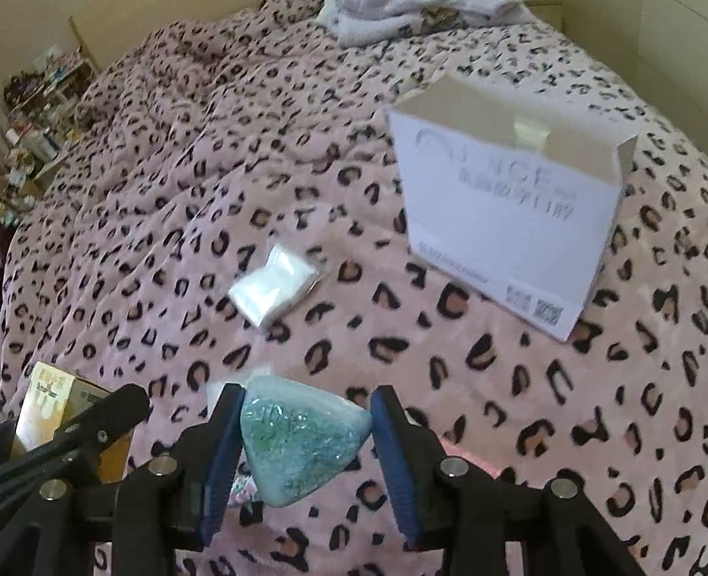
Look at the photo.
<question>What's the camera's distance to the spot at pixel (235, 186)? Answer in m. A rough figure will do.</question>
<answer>approximately 0.53 m</answer>
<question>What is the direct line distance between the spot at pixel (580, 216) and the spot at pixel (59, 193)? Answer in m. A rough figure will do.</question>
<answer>approximately 1.13 m</answer>
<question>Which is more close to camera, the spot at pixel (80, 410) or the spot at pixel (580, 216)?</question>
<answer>the spot at pixel (80, 410)</answer>
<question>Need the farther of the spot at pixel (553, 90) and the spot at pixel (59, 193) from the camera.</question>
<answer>the spot at pixel (59, 193)</answer>
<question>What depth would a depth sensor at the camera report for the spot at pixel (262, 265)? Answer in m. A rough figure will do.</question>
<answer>approximately 0.47 m</answer>
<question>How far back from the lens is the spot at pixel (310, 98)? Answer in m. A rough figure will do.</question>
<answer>approximately 0.69 m</answer>
